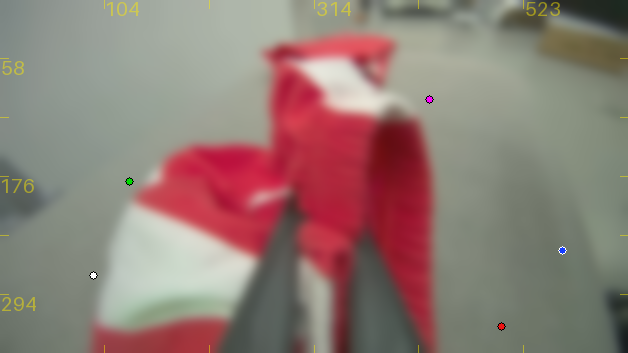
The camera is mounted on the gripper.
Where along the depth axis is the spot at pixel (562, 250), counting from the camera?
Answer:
16.8 cm
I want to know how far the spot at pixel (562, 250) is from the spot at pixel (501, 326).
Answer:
8.7 cm
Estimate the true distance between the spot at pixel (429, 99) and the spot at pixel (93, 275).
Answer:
40.3 cm
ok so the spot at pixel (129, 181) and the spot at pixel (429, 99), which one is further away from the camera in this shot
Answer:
The spot at pixel (429, 99)
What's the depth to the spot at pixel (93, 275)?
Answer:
16.9 cm
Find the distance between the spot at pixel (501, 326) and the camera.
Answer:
13.4 cm
